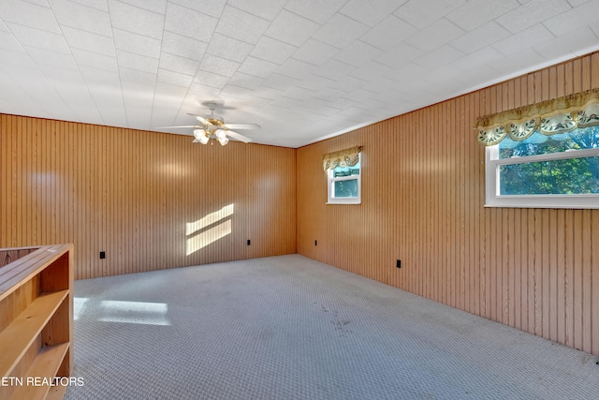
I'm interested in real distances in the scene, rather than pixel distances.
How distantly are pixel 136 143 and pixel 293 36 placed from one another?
3.74m

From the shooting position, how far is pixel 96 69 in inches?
95.0

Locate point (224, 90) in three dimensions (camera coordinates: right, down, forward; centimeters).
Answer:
(-81, -118, 289)

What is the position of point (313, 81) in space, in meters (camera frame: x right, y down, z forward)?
(0.14, -1.19, 2.70)

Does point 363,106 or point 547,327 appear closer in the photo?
point 547,327

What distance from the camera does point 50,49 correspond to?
6.80 ft

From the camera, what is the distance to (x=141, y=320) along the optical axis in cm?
273

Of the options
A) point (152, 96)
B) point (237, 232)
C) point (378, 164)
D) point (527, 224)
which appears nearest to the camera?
point (527, 224)

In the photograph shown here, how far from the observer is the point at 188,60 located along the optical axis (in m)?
2.26

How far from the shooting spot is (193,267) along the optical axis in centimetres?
483

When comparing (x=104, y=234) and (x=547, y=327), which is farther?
(x=104, y=234)

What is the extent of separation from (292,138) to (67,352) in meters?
4.23

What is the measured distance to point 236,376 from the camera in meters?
1.89

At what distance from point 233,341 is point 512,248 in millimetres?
2783

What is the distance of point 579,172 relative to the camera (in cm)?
227

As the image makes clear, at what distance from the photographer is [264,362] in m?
2.04

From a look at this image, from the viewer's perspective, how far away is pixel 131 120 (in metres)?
4.00

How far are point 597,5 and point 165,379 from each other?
144 inches

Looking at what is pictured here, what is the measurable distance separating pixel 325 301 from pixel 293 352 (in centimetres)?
116

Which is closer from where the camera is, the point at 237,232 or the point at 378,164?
the point at 378,164

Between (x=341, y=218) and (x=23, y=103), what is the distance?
4.65 m

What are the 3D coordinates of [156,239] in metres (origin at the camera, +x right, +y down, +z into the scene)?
(-2.48, 0.68, 4.67)

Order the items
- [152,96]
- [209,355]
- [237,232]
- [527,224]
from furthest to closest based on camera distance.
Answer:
1. [237,232]
2. [152,96]
3. [527,224]
4. [209,355]
